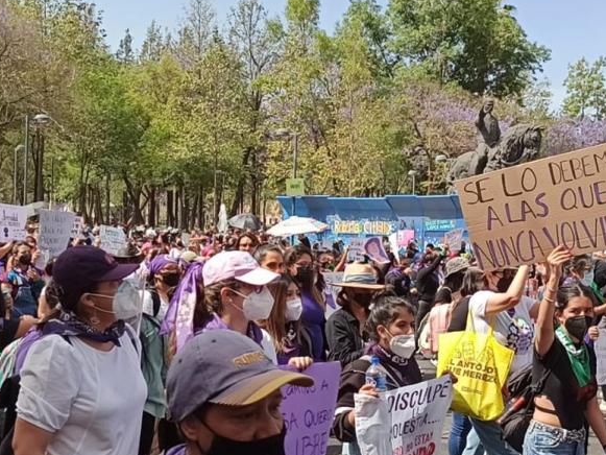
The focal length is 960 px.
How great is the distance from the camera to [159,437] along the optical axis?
3.16 m

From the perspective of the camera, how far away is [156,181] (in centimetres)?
5720

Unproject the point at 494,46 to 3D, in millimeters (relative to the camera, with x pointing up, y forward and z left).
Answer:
(11917, 63671, -12668)

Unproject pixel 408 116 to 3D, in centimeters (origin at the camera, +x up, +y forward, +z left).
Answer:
(590, 5133, -562)

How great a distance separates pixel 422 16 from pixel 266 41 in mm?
18831

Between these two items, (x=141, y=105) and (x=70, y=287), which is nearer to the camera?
(x=70, y=287)

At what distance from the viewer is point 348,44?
5089 cm

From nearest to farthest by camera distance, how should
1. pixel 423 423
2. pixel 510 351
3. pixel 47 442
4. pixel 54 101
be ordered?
pixel 47 442
pixel 423 423
pixel 510 351
pixel 54 101

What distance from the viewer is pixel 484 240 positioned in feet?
20.1

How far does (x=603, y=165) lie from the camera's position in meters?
6.07

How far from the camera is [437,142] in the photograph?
51009 mm

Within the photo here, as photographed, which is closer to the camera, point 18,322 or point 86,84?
point 18,322

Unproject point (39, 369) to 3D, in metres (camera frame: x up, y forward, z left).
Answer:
(-0.45, 3.06, 0.84)

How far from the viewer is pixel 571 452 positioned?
491cm

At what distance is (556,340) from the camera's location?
199 inches

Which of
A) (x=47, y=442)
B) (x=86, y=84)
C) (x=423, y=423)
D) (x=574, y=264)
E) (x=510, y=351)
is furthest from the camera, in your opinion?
(x=86, y=84)

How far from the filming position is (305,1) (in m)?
48.9

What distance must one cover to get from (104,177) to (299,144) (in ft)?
57.9

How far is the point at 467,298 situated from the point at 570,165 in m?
1.63

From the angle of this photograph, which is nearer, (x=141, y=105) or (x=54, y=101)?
(x=54, y=101)

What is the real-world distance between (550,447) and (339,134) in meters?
41.4

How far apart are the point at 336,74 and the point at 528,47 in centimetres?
2281

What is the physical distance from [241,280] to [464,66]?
61.3 metres
